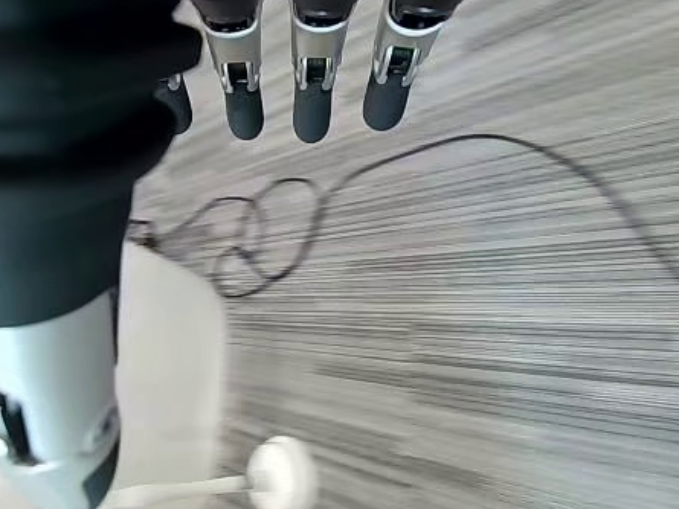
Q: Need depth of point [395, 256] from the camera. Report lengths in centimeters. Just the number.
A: 77.6
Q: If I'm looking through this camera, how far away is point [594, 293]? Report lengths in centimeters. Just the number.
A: 59.0
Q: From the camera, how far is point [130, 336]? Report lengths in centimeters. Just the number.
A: 81.3
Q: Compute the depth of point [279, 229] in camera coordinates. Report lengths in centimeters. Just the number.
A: 98.3
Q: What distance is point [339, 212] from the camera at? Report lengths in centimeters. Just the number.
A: 87.8
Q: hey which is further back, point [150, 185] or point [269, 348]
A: point [150, 185]
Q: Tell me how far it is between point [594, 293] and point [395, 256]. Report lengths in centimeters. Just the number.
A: 27.2
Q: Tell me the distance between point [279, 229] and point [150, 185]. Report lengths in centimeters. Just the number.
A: 71.1
